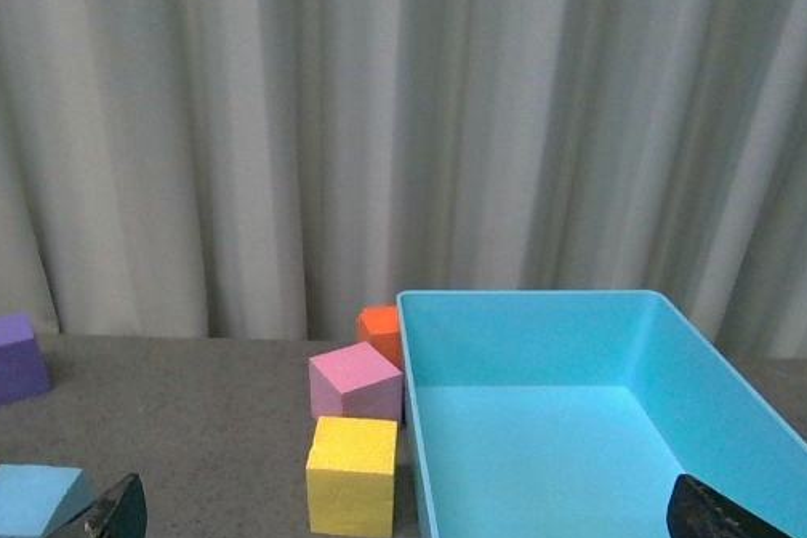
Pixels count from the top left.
To get the marked blue block near (26,500) out of the picture by the longest sideways route, do I slide it left or right? right
Which direction, as seen by the camera, would carry the pink cube near (353,381) toward the marked blue block near (26,500) rather than away from it: left or right? left
Using clock directions with 12 straight ahead, is the light-blue bin near (559,412) nearer 3 o'clock or 9 o'clock for someone behind the camera facing the same way? 3 o'clock
